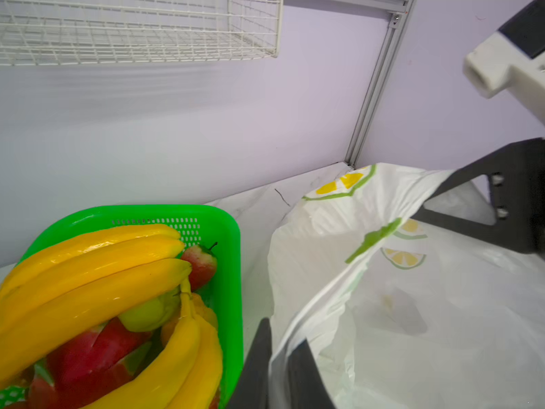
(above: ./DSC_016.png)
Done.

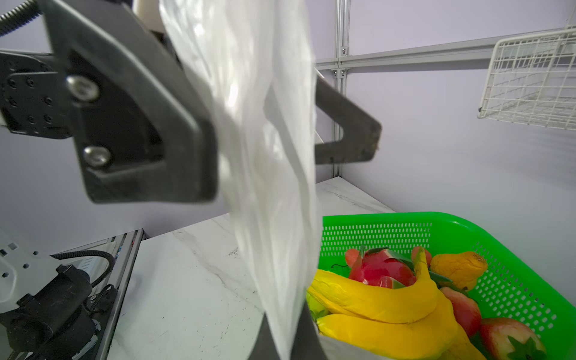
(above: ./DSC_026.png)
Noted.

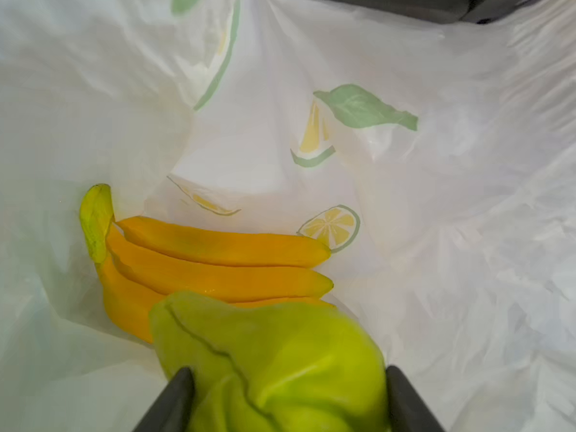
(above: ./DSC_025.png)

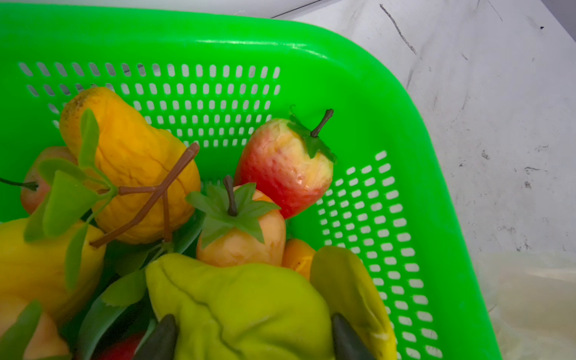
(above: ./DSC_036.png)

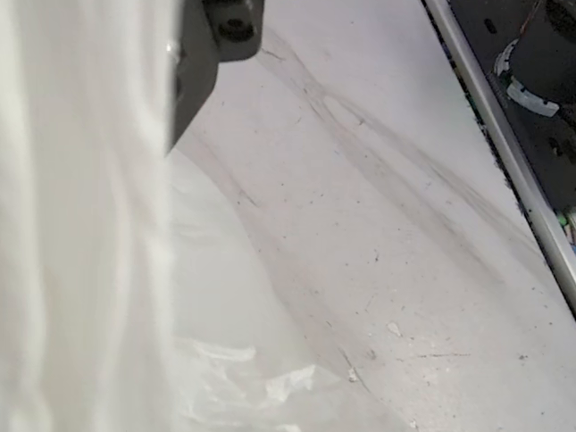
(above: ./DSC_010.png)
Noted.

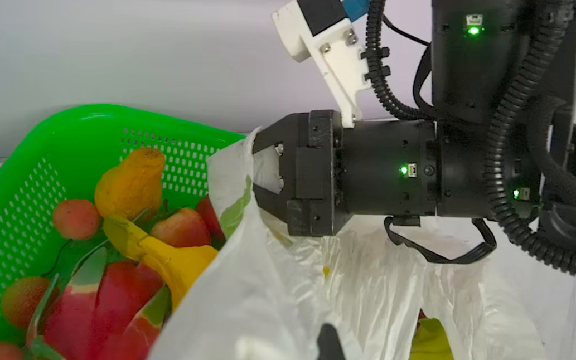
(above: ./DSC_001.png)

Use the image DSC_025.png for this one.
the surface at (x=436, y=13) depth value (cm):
11
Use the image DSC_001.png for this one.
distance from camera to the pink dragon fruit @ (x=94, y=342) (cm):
29
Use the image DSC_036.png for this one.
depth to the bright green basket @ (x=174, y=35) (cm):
12
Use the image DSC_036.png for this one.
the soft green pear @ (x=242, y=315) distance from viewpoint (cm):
7
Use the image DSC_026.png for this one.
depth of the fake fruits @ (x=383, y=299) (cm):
25
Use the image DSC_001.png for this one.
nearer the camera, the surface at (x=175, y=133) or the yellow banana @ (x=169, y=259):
yellow banana @ (x=169, y=259)
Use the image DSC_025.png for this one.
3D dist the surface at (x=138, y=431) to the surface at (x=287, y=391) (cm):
3
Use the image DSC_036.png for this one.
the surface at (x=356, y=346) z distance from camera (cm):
8
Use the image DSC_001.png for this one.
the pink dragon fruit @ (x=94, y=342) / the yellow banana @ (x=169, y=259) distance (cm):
7
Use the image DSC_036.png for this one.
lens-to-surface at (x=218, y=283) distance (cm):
8
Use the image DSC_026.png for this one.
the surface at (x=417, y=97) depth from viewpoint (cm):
49
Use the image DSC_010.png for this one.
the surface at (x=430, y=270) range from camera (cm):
44
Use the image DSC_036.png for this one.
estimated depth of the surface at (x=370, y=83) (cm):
15
